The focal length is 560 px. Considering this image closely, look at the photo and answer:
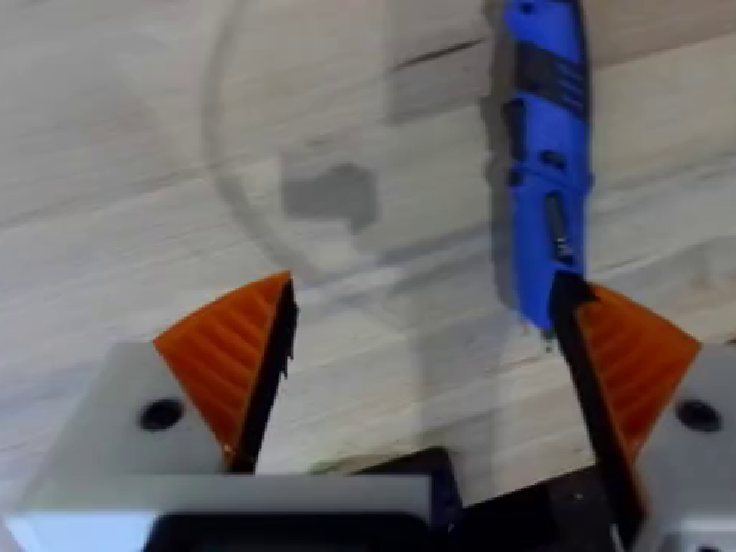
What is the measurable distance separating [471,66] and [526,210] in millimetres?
93

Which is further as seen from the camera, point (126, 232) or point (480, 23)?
point (126, 232)

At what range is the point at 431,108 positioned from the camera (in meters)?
0.339

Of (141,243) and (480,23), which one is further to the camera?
(141,243)

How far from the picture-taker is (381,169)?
1.150 ft

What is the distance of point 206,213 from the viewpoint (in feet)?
1.149

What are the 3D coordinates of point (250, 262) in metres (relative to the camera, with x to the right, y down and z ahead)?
(-0.074, -0.008, 0.365)

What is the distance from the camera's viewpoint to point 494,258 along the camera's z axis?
380 mm

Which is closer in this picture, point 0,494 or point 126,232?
point 126,232

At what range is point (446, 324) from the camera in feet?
1.297

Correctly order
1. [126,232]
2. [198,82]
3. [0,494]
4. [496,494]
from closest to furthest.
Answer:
[198,82] → [126,232] → [0,494] → [496,494]

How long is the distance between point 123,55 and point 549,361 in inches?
13.46

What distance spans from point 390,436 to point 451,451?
52 mm

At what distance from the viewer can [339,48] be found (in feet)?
1.059

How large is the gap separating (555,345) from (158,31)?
328 mm

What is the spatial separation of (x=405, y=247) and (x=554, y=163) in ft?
0.359

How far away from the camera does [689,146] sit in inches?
14.34

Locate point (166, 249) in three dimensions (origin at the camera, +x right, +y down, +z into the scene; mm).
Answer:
(-123, -17, 356)

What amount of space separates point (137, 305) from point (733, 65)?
0.416 m

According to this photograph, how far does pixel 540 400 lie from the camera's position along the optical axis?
42.9 cm

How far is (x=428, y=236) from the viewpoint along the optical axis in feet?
1.214

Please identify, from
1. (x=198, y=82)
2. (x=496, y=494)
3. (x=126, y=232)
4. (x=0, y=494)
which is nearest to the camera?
(x=198, y=82)

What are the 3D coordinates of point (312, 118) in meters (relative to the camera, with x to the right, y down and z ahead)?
(-0.033, -0.094, 0.336)
